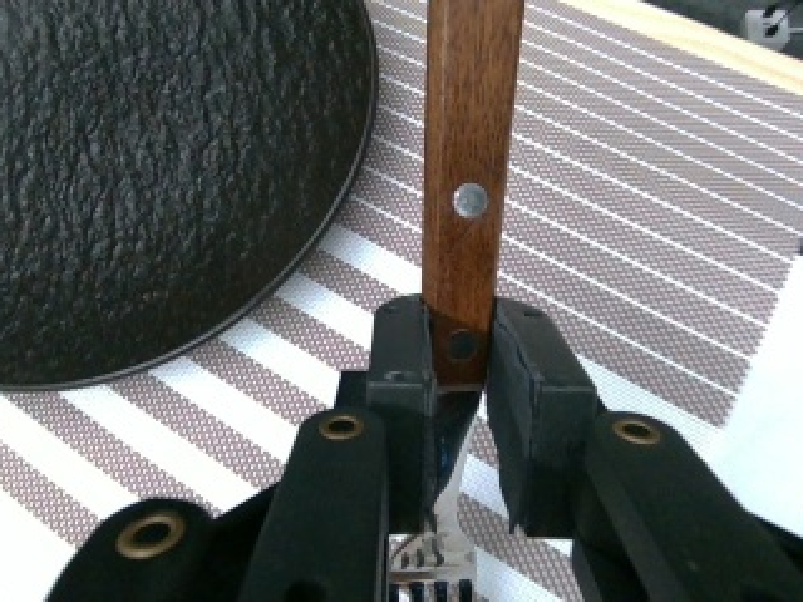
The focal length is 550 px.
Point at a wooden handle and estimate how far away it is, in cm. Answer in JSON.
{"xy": [473, 26], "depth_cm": 7.2}
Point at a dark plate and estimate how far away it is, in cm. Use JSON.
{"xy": [121, 141], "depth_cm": 21.1}
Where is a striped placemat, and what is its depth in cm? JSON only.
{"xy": [668, 149], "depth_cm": 20.2}
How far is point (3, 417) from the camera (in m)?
0.191
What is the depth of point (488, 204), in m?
0.083
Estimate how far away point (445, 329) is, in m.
0.091
